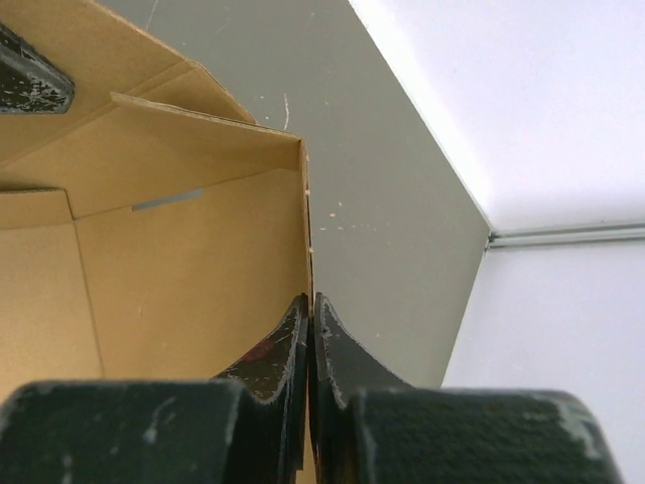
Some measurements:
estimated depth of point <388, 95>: 54.9cm
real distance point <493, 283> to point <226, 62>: 59.0cm
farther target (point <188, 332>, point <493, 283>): Point <493, 283>
